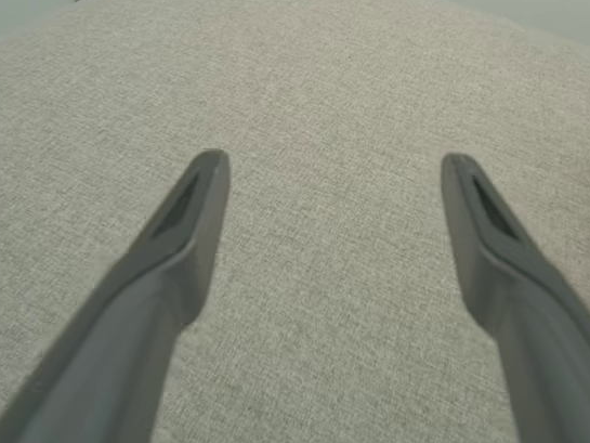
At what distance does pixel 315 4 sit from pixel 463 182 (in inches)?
13.82

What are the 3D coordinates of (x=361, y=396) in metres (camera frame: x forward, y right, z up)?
(0.202, 0.024, -0.063)

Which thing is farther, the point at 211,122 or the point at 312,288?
the point at 211,122

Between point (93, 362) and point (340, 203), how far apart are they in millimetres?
192

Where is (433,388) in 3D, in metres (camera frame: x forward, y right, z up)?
(0.204, 0.052, -0.061)

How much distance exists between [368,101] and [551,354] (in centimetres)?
25.7

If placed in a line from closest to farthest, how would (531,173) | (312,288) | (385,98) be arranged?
(312,288), (531,173), (385,98)

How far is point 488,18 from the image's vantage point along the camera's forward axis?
442 millimetres

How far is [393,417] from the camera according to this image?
19.8 cm

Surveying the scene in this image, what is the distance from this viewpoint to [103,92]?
295 mm

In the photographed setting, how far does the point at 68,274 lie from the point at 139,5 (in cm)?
24.4

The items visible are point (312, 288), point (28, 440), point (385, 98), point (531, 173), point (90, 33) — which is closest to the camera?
point (28, 440)

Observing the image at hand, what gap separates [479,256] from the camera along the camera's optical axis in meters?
0.08

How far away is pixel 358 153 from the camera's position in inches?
10.90

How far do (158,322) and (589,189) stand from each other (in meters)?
0.27

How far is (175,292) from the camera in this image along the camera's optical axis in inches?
3.29

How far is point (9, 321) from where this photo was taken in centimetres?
21.3

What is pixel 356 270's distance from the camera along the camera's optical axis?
9.11 inches

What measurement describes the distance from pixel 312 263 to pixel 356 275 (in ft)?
0.06

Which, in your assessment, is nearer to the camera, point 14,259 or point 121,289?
point 121,289

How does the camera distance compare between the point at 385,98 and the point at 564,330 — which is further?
the point at 385,98

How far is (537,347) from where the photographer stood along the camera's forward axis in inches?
2.73

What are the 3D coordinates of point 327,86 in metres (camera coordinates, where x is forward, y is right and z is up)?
(0.316, 0.020, 0.083)
